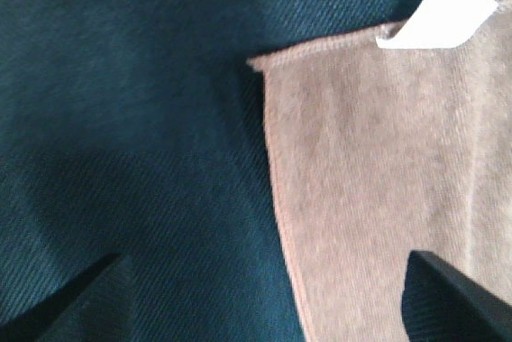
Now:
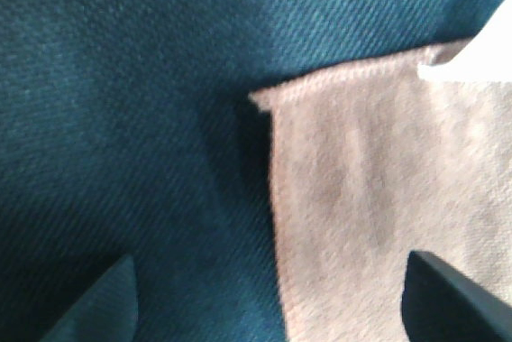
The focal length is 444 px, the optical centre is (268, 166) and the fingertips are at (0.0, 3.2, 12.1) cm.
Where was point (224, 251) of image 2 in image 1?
[232, 181]
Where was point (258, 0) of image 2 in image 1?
out of view
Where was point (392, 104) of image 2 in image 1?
[357, 69]
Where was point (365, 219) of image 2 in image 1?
[339, 158]
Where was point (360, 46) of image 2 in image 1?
[331, 26]
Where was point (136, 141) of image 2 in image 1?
[167, 97]
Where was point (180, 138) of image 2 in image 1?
[198, 96]
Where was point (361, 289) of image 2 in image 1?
[338, 214]
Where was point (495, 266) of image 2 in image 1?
[446, 198]
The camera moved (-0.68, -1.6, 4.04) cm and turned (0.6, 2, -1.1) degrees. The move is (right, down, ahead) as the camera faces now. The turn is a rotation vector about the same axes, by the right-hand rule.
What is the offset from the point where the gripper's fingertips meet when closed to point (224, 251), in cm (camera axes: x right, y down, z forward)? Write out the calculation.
Match in image 1: (232, 181)
Lens distortion: small
Without the rotation = (232, 181) rotated by (-0.6, -2, 1.1) degrees = (216, 185)
Parallax in y = 185 - 251 = -66 px
Pixels from centre = 185 - 166 = 19 px
Depth = (focal length * move down - pixels from centre * move ahead) / parallax = (444 * (-1.6) - 19 * 4.04) / (-66) = (-710.4 - 76.76) / (-66) = -787.16 / (-66) = 11.9 cm
Right of the camera = (x - centre x) * depth / focal length = (224 - 268) * 11.9 / 444 = -1.2 cm
Down from the camera = (y - centre y) * depth / focal length = (251 - 166) * 11.9 / 444 = 2.3 cm
Offset = (right, down, depth) - fingertips = (-1.2, 2.3, 11.9) - (0.0, 3.2, 12.1) = (-1.2, -0.9, -0.2) cm
Is that point where the fingertips would close? yes
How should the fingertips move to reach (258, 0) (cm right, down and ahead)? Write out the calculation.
Match in image 1: out of view, so can't triangulate
Depth by eye ~ 10.8 cm
Right of the camera = (x - centre x) * depth / focal length = (258 - 268) * 10.8 / 444 = -0.2 cm
Down from the camera = (y - centre y) * depth / focal length = (0 - 166) * 10.8 / 444 = -4.0 cm
Offset = (right, down, depth) - fingertips = (-0.2, -4.0, 10.8) - (0.0, 3.2, 12.1) = (-0.2, -7.2, -1.3) cm
Is that point where the fingertips would close? no
